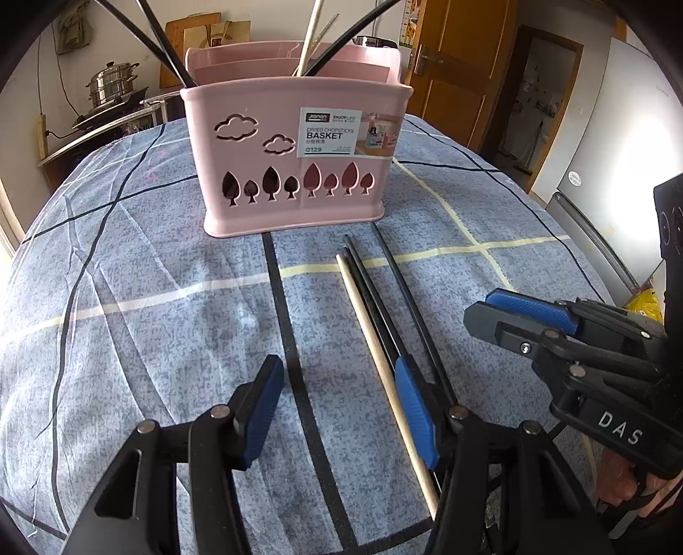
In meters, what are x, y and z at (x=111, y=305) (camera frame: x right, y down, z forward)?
(-0.149, 0.008, 0.125)

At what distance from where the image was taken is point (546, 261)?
0.679 ft

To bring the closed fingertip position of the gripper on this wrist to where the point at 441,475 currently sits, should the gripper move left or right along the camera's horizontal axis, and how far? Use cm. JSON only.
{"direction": "right", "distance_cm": 4.8}

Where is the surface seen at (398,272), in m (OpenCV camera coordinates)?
(0.040, -0.014, 0.167)

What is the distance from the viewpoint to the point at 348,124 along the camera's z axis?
0.455 feet

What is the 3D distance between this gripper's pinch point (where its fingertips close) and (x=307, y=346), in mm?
17

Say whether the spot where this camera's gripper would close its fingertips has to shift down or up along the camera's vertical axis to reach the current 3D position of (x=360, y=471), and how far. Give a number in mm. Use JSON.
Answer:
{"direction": "down", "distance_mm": 43}

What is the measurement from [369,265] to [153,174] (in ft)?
0.88

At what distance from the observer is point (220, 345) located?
12.4 cm

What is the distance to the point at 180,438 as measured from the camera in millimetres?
64

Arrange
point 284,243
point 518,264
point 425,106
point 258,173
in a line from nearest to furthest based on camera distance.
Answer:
point 258,173 < point 284,243 < point 518,264 < point 425,106

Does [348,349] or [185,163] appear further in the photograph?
[185,163]

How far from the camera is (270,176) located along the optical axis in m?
0.16

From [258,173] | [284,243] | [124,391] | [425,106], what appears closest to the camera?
[124,391]

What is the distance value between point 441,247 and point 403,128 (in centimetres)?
34.5

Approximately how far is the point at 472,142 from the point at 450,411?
1947 mm

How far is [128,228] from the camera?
0.558ft

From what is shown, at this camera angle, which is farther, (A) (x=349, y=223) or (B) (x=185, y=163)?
(B) (x=185, y=163)

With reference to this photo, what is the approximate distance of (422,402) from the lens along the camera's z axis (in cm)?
8.2

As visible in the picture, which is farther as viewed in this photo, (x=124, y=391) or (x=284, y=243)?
(x=284, y=243)

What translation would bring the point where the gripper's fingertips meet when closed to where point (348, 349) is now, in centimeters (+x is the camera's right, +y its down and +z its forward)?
(0.6, -0.6, 0.2)

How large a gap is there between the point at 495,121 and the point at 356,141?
3.16 meters

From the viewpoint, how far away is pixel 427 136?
0.39 m

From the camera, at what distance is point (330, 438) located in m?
0.10

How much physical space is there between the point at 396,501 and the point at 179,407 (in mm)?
110

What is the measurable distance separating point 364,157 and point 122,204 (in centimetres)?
24.1

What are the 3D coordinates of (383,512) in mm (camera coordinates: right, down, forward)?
(20, 95, 84)
